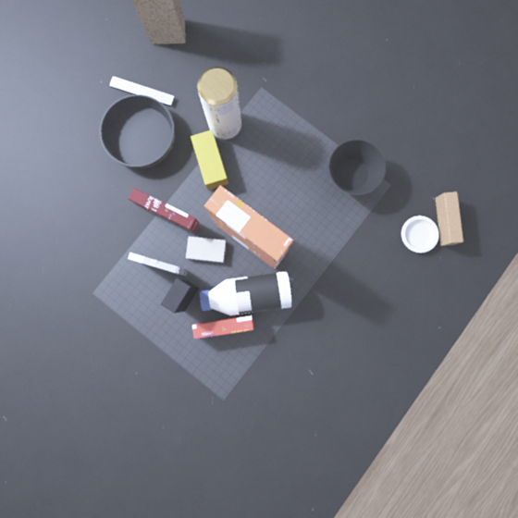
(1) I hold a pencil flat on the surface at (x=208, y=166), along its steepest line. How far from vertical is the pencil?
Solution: 90 degrees
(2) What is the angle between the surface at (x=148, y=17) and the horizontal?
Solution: 90 degrees
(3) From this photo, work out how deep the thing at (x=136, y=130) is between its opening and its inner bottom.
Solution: 3 cm
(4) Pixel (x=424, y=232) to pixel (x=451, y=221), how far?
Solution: 5 cm
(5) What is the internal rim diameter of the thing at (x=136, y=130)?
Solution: 11 cm
